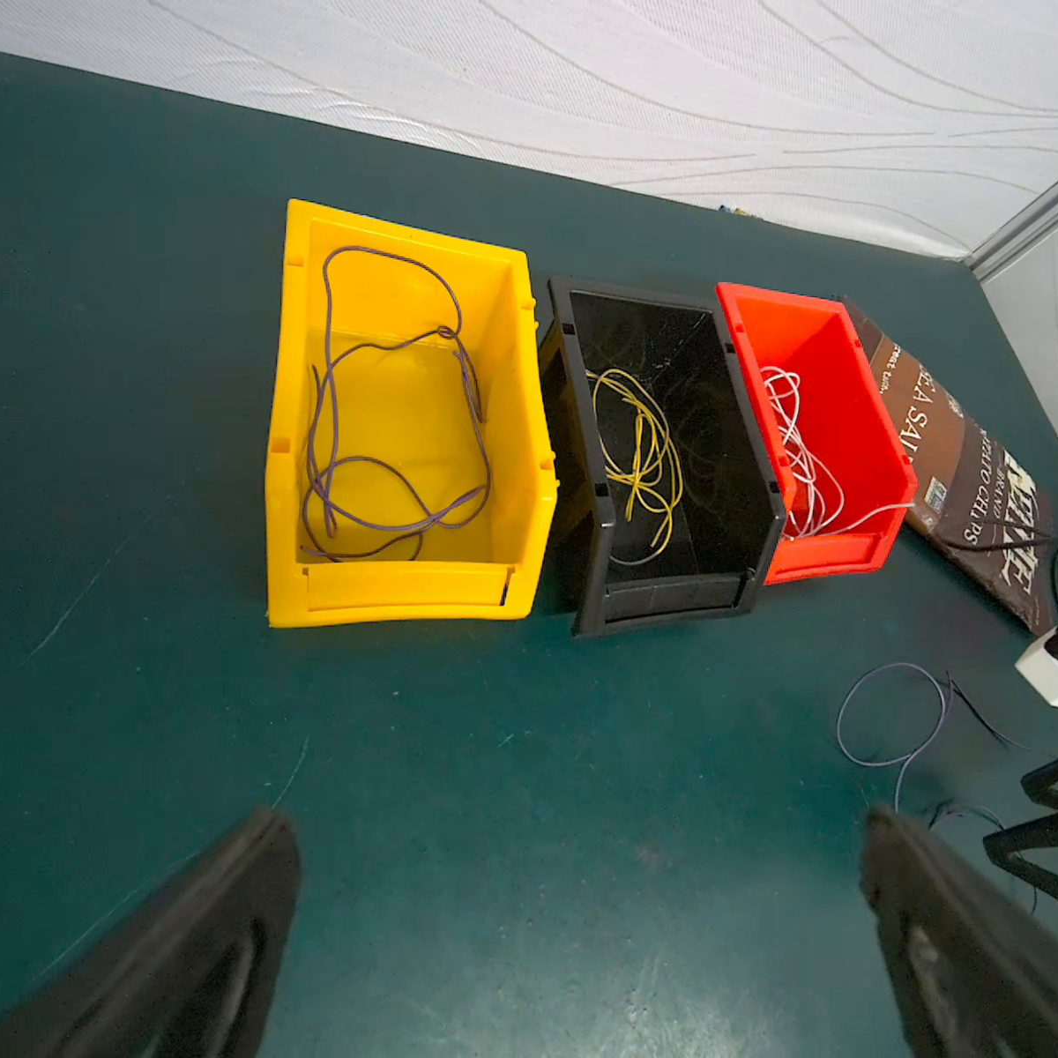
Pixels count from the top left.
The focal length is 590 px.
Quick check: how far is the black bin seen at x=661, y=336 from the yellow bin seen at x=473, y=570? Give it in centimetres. 19.8 cm
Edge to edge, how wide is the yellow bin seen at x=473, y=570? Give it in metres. 0.116 m
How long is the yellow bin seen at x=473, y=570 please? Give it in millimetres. 181 mm
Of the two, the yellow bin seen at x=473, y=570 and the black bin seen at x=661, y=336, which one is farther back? the black bin
